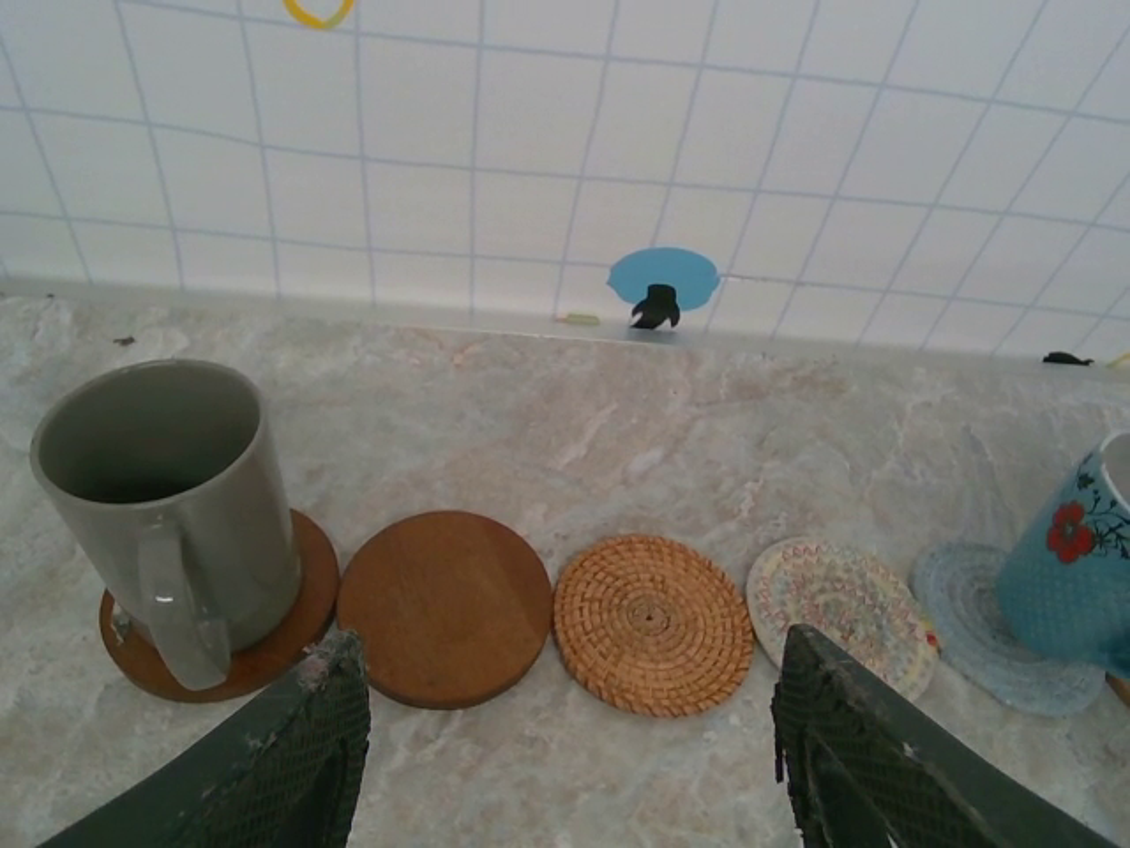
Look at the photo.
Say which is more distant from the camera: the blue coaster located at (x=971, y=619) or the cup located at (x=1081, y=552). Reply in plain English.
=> The blue coaster is deeper.
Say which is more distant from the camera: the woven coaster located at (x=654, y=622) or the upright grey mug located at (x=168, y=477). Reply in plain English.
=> The woven coaster is deeper.
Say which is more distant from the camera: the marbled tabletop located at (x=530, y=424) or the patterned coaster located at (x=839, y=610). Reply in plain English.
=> The marbled tabletop is deeper.
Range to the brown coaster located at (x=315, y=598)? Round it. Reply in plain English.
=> It's 34 cm away.
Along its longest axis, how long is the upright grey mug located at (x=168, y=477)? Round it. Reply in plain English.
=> 14 cm or so.
